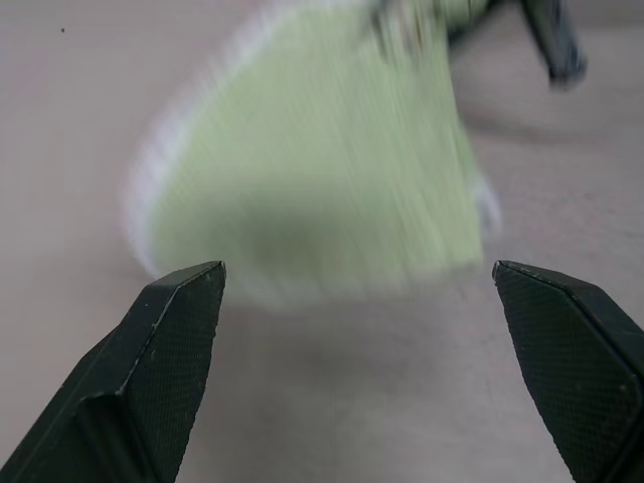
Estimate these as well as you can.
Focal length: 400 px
The image puts point (203, 278) at a depth of 9cm.
Point (638, 230) sits deeper in the scene than point (472, 394), by 4cm.
Point (281, 466) has a depth from the camera of 12cm.
